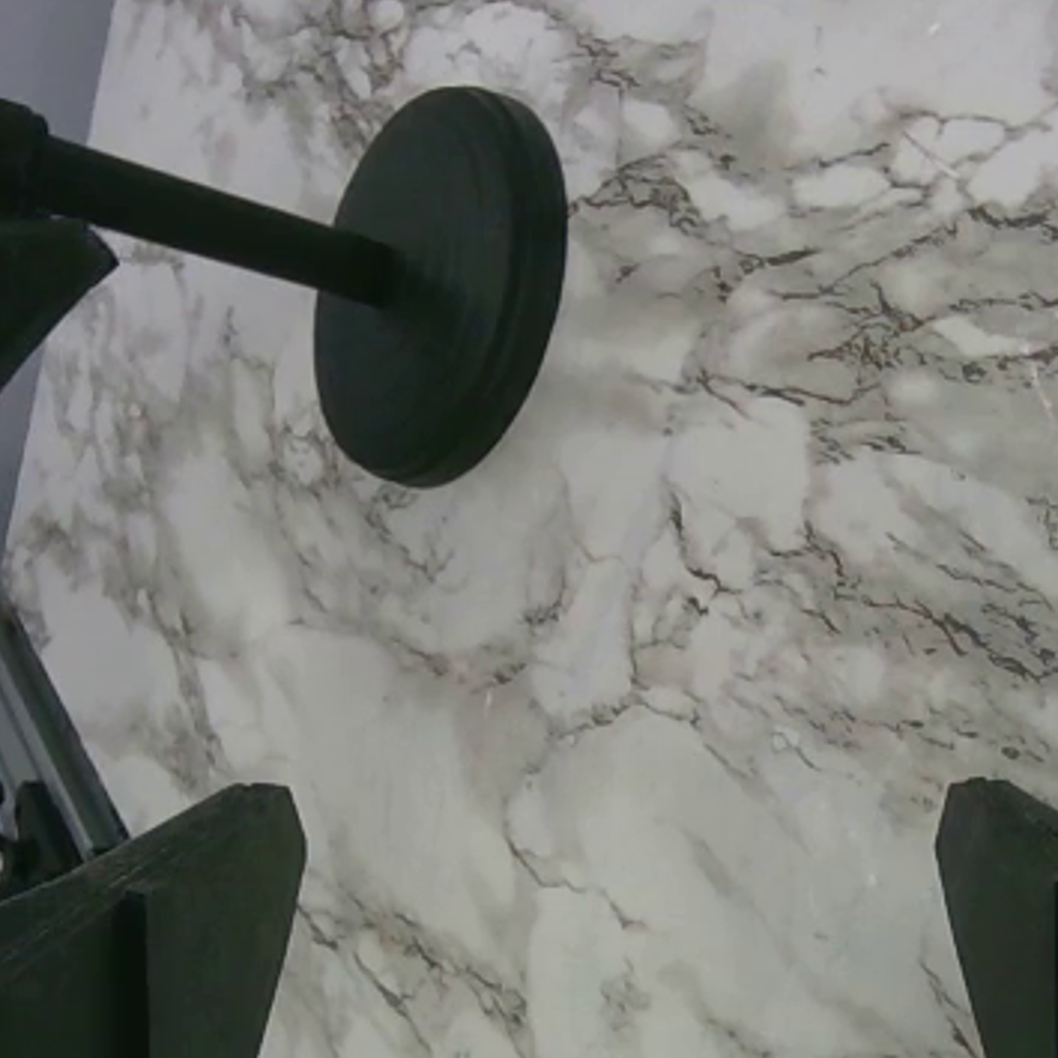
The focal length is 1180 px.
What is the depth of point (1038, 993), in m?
0.112
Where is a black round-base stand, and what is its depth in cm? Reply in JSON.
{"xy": [428, 372], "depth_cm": 31.0}
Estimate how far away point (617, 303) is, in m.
0.279
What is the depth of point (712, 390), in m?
0.253
